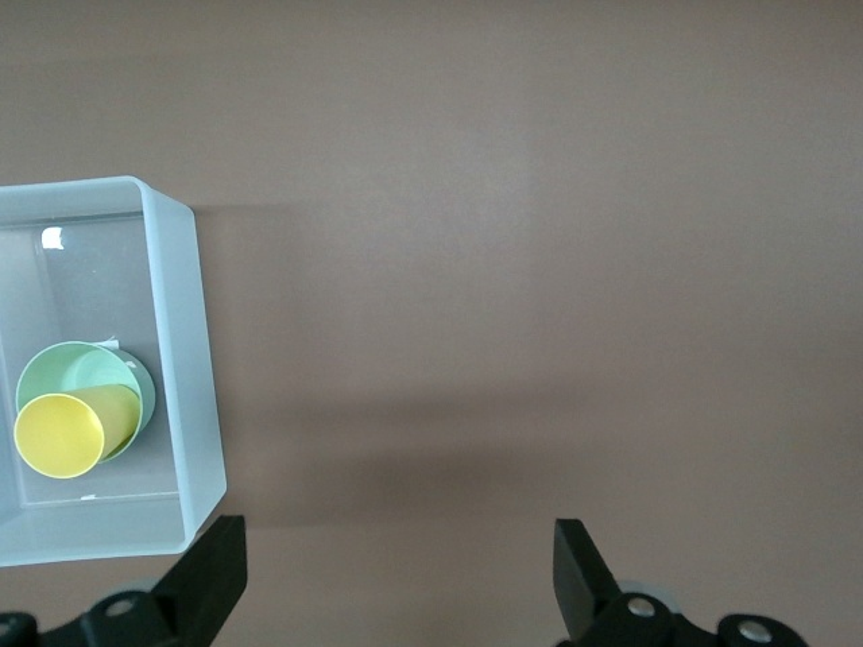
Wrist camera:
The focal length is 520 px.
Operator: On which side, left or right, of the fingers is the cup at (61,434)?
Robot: Left
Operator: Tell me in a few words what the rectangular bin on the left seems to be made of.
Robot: Light blue plastic
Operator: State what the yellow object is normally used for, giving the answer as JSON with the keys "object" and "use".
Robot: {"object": "yellow cup", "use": "holding drinks"}
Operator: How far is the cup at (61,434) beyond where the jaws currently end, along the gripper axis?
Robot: Roughly 268 mm
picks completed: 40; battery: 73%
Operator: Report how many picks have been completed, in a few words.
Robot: 40 picks
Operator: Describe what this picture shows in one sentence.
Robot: A yellow cup rests inside a larger mint-green one in a pale blue bin on a plain brownish surface, with two black gripper fingers at the bottom edge.
